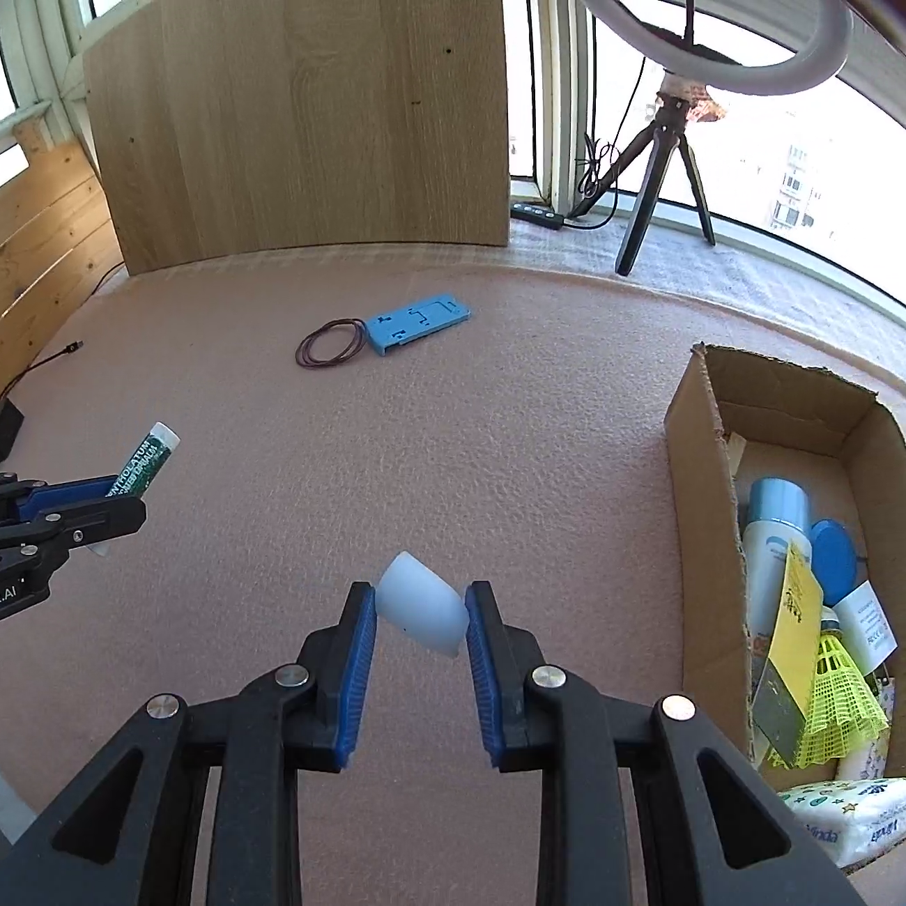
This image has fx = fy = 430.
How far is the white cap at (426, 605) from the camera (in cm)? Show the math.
Actual size ≈ 1.8 cm
Edge pixels: (406, 633), (444, 581)
Size in pixels = sqrt((444 - 406)^2 + (633 - 581)^2) = 64 px
Depth = focal length * actual size / size in pixels = 430 * 1.8 / 64 = 12.1 cm
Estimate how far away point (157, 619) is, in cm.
20.3
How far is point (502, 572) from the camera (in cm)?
20.0
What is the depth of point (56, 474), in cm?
27.9
